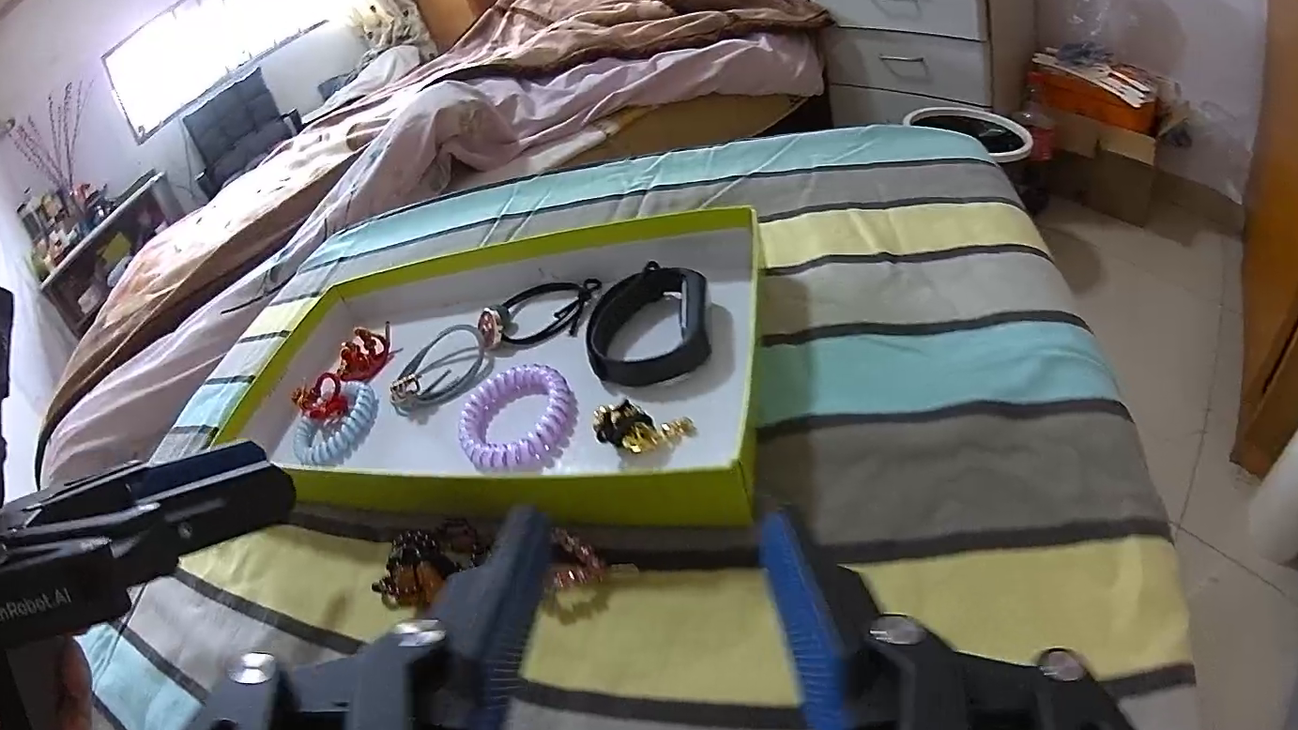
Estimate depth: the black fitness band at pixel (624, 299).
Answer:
Somewhere near 26.5 centimeters.
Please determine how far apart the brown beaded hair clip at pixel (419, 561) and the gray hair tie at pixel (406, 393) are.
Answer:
Roughly 11.0 centimeters in a straight line.
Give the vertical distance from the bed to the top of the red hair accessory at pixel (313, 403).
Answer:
Its top is 1.5 centimeters up.
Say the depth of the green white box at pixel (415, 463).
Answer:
Roughly 24.2 centimeters from the viewpoint.
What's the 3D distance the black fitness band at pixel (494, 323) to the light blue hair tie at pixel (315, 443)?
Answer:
It's about 12.0 centimeters.
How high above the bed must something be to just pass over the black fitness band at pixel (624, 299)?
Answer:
It reaches 1.9 centimeters.
